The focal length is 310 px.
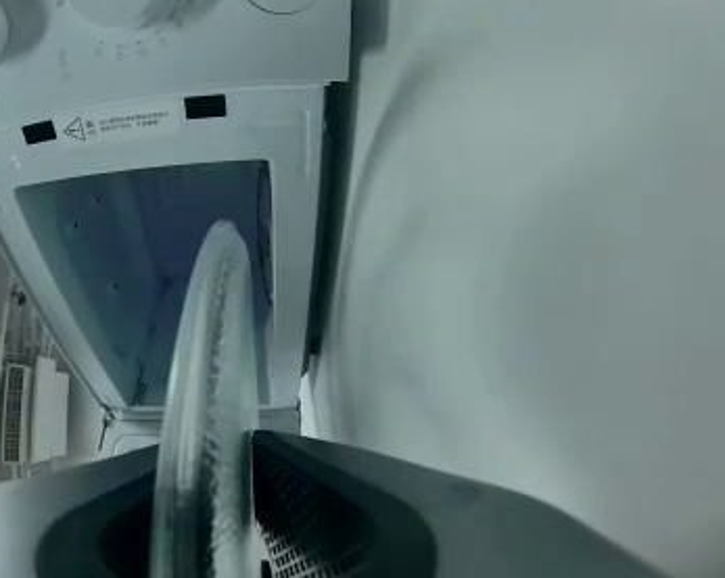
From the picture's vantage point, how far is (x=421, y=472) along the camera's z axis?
0.271 ft

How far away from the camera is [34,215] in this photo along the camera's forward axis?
0.134 m

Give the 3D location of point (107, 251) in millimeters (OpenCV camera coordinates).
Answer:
(-303, -48, 295)

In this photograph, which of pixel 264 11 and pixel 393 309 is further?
pixel 393 309

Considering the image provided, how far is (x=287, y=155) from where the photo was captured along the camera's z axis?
0.563ft

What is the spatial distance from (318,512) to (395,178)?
0.427 ft

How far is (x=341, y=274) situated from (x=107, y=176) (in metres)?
0.322

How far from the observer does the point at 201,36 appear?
3.74 inches

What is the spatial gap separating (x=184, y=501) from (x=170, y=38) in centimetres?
16.5

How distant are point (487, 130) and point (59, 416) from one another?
3.612m

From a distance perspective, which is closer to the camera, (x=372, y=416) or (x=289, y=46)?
(x=289, y=46)

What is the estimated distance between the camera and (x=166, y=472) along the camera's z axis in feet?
0.206

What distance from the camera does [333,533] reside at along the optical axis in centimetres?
7.3

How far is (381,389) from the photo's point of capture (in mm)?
173

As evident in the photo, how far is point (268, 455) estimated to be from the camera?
9.1 cm

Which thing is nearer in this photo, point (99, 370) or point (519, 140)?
point (519, 140)

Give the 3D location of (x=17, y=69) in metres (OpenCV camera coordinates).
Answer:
(-0.138, -0.101, 0.064)

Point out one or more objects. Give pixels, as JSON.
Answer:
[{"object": "plate", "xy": [212, 447]}]
